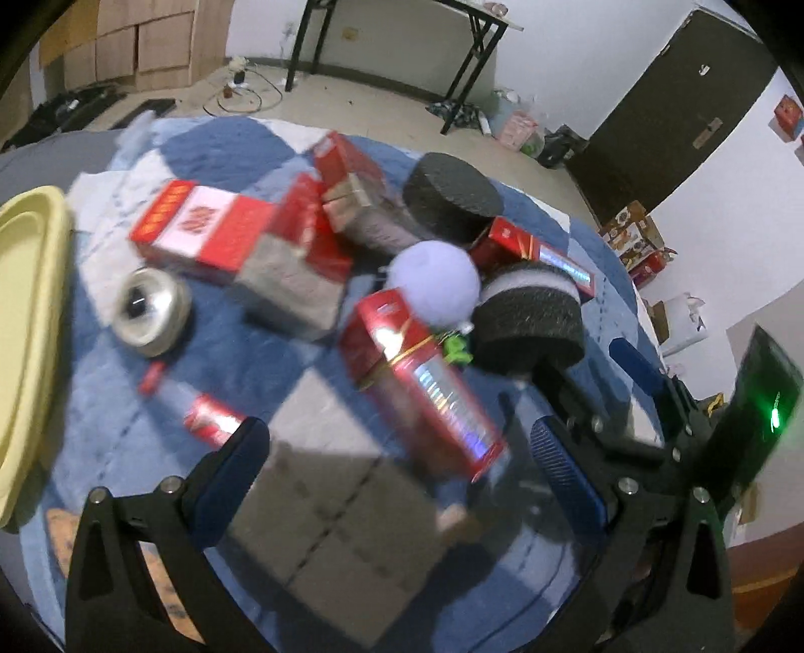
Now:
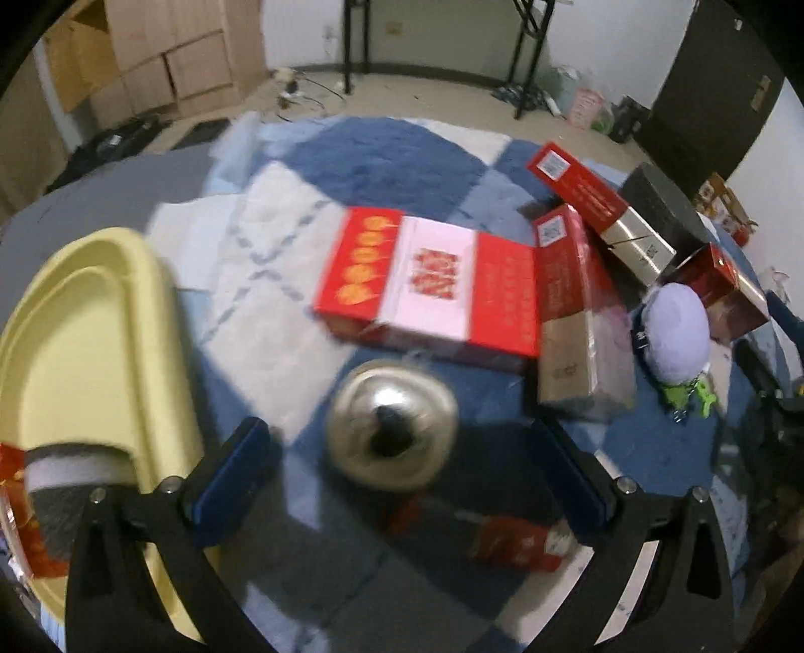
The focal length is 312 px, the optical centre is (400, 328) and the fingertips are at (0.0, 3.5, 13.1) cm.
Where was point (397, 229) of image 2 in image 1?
[188, 193]
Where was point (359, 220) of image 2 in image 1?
[171, 188]
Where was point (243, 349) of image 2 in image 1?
[99, 268]
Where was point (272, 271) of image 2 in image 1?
[127, 222]
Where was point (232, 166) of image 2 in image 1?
[129, 150]
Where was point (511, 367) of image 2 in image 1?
[232, 283]
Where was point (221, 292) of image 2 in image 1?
[97, 234]
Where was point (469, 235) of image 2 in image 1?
[231, 197]
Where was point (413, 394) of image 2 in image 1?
[152, 283]
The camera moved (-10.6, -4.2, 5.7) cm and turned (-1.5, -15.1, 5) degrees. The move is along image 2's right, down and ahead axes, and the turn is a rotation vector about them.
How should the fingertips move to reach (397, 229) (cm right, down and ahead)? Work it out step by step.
Match in image 1: (188, 193)
Lens distortion: too large to triangulate
Depth ≈ 13.9 cm
Right of the camera ≈ -0.1 cm
Down from the camera ≈ -4.6 cm
Offset = (right, down, depth) - fingertips = (-0.1, -4.6, 13.9) - (0.0, 3.5, 13.1) = (-0.1, -8.1, 0.8) cm
If I closed now, would that point be between the fingertips? no
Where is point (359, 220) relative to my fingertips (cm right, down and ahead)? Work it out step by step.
Match in image 1: (171, 188)
Lens distortion: too large to triangulate
Depth ≈ 14.0 cm
Right of the camera ≈ -1.9 cm
Down from the camera ≈ -5.1 cm
Offset = (right, down, depth) - fingertips = (-1.9, -5.1, 14.0) - (0.0, 3.5, 13.1) = (-1.9, -8.6, 0.9) cm
If I closed now, would that point be between the fingertips? no
